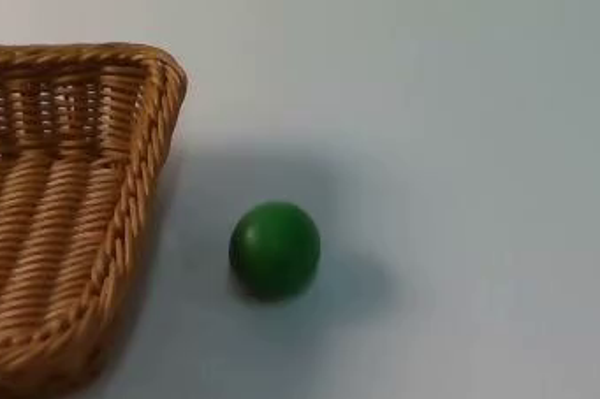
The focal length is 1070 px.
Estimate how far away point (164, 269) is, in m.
0.532
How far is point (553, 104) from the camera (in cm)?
61.8
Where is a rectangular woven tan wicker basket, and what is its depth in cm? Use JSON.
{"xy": [11, 159], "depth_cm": 57.8}
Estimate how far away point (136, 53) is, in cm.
55.7
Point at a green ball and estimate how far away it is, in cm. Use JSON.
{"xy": [273, 245], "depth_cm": 50.1}
